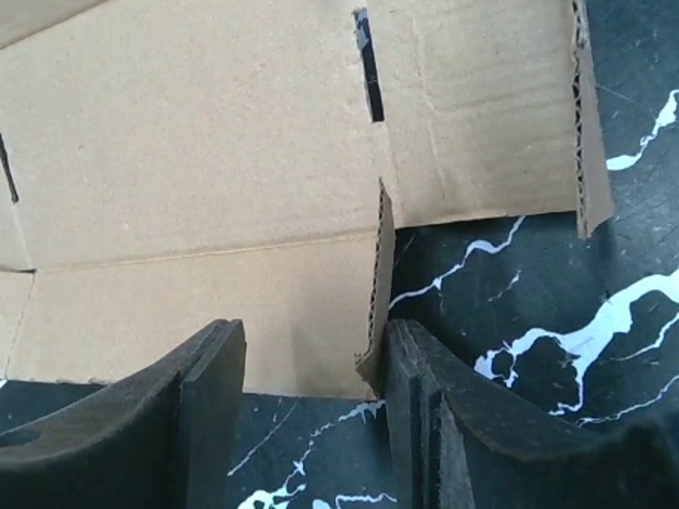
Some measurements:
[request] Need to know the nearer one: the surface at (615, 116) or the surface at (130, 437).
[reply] The surface at (130, 437)
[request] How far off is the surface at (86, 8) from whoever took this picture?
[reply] 20.5 cm
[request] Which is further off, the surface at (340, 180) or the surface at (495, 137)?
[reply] The surface at (340, 180)
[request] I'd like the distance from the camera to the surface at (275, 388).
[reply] 17.0 cm
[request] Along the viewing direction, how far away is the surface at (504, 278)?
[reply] 16.4 cm
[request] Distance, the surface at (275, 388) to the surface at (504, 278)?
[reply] 7.3 cm
